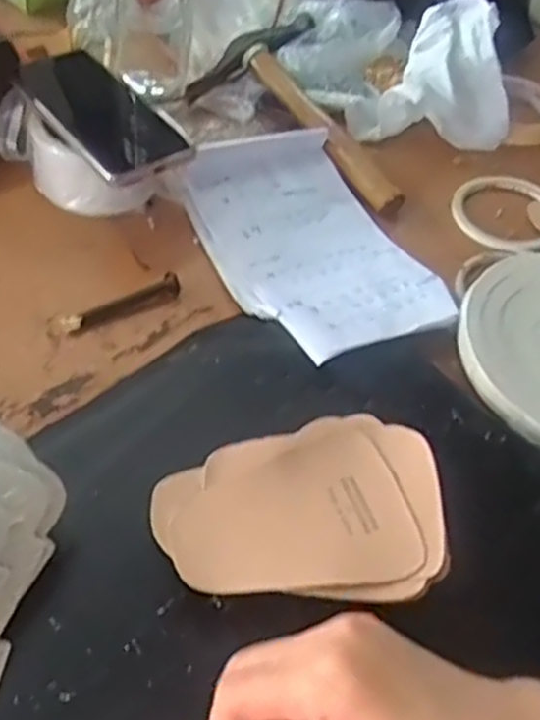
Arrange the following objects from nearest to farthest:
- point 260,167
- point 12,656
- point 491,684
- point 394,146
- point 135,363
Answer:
1. point 491,684
2. point 12,656
3. point 135,363
4. point 260,167
5. point 394,146

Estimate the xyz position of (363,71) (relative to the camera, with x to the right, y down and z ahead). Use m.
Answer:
(0.095, -0.293, 0.765)

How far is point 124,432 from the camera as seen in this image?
1.482 ft

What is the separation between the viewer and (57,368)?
49.9 cm

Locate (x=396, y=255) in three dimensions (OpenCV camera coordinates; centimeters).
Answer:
(9.8, -8.1, 59.4)

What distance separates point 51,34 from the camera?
80.5 cm

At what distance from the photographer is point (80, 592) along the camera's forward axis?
39.1 cm

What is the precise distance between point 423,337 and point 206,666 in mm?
263

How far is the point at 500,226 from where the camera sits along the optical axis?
0.643 metres

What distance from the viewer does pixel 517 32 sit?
2.610ft

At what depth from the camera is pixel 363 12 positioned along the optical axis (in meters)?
0.703

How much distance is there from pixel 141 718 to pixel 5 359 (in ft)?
0.795

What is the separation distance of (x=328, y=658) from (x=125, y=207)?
1.293 ft

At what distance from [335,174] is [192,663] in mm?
412

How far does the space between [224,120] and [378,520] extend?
421 millimetres

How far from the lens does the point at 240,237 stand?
0.582 meters

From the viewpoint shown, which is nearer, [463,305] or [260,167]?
[463,305]

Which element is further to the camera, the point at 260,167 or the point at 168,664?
the point at 260,167

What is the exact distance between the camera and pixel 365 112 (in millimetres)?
700

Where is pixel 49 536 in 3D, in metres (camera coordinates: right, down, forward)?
(-0.110, 0.088, 0.390)

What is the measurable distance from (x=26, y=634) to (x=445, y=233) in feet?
1.436

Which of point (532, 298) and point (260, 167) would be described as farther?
point (260, 167)

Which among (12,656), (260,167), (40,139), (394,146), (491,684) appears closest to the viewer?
(491,684)
